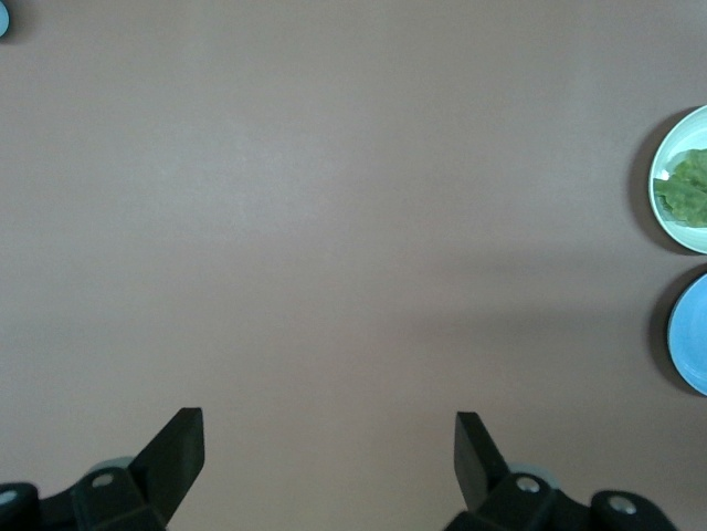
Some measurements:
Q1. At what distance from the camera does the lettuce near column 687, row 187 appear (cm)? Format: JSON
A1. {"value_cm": 56.2}

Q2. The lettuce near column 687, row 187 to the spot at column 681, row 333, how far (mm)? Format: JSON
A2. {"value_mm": 198}

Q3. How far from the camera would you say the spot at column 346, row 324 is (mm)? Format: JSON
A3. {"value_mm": 613}

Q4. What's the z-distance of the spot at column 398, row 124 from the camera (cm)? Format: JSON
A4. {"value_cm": 57.9}

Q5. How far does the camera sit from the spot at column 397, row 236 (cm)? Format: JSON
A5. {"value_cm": 59.6}

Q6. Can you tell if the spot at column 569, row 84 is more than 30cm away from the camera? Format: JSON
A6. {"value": true}

